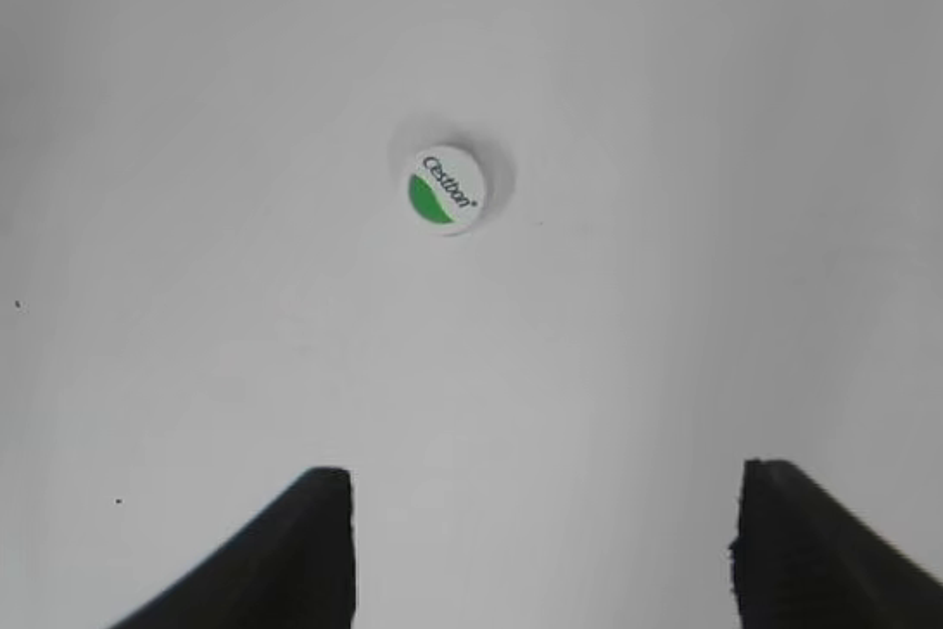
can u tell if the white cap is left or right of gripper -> Left.
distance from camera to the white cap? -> 28.3 cm.
